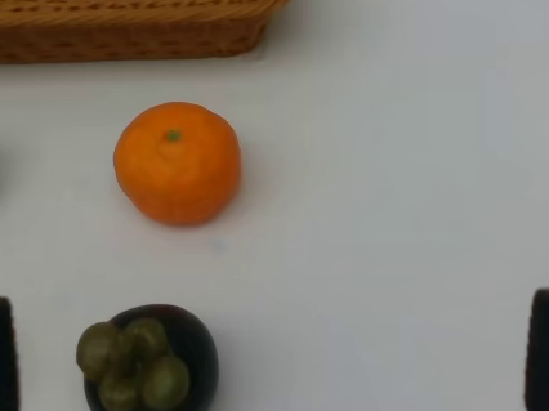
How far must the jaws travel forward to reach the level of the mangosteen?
18.0cm
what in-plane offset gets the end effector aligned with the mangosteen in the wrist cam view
4.7cm to the left, 15.3cm down
